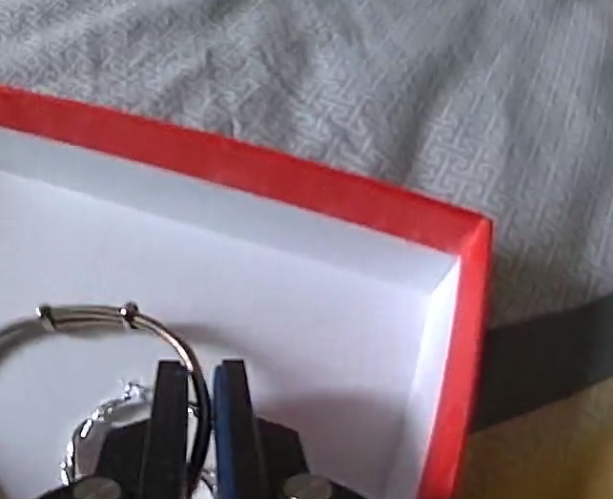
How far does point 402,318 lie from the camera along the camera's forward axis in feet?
0.489

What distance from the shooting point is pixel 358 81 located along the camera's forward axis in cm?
19.8

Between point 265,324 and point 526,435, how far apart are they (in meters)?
0.072

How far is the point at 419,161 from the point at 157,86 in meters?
0.088

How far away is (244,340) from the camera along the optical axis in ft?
0.472

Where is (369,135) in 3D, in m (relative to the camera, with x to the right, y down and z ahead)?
(0.020, -0.036, 0.183)

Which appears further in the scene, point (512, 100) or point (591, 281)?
point (512, 100)

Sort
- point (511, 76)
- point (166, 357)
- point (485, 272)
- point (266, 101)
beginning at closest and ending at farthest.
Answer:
point (485, 272), point (166, 357), point (266, 101), point (511, 76)

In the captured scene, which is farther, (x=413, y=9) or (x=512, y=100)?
(x=413, y=9)

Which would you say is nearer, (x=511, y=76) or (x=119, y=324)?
(x=119, y=324)

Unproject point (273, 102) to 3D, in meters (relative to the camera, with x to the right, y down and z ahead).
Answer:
(-0.010, -0.047, 0.186)

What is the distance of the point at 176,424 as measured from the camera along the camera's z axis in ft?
0.316

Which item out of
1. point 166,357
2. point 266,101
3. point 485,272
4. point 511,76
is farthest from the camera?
point 511,76

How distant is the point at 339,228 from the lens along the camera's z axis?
140 millimetres

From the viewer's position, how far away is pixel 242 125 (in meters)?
0.178

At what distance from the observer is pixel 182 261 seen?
15.2cm

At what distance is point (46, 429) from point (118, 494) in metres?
0.064

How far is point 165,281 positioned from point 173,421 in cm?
5.8

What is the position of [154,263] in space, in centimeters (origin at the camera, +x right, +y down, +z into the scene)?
(-4.0, 0.4, 15.1)

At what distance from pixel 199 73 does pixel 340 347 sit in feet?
0.340

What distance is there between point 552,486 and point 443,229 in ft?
0.223

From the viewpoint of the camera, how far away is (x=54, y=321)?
0.139 metres

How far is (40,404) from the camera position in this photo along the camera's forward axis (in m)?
0.129
